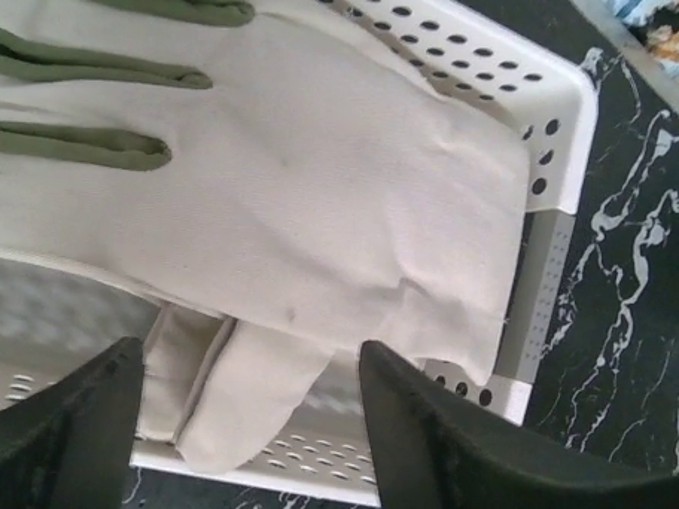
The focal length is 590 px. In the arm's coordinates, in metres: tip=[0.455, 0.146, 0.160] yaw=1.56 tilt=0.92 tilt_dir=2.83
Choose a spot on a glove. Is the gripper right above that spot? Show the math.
Glove: at (170, 131)
Where the gripper would land: (179, 325)
Offset right in the image: about -0.008 m
Offset up in the image: about 0.070 m
Image right, in the arm's axes = (cos(yaw), sin(yaw)) = (cos(1.56), sin(1.56)) = (0.011, 1.000)
Image up, in the arm's axes = (-sin(yaw), cos(yaw)) = (-1.000, 0.011)
Move = offset right * image right + offset up * image up = -0.008 * (0.011, 1.000) + 0.070 * (-1.000, 0.011) = (-0.070, -0.007) m
New position = tip + move = (0.455, 0.146) + (-0.070, -0.007) = (0.385, 0.139) m
Length of the move = sqrt((-0.070)^2 + (-0.007)^2) = 0.070 m
Lined up (within 0.02 m)? 0.070 >= 0.02, so no
